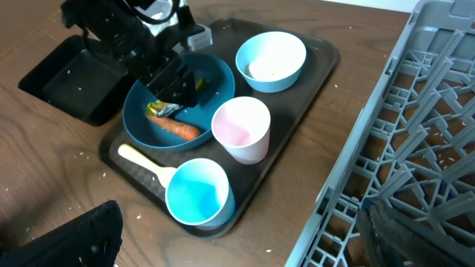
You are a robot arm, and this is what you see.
<question>How far is the fingertip position from the black tray seen at [287, 103], in millimeters? Return JSON.</question>
<answer>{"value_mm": 339}</answer>
<question>Report the distance the light blue bowl seen at [277, 47] lies ahead of the fingertips along the gripper's heading. (Unit: millimeters) Return JSON.</question>
<answer>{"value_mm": 397}</answer>
<question>Does reaching the light blue bowl seen at [277, 47] mean moving the hand left or right? Return JSON.</question>
<answer>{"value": "right"}</answer>
<question>What up/down adjustment of the end effector, in its own frame, centers it on the light blue bowl seen at [277, 47], in millimeters? Return JSON. Count up as positive.</question>
<answer>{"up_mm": 30}</answer>
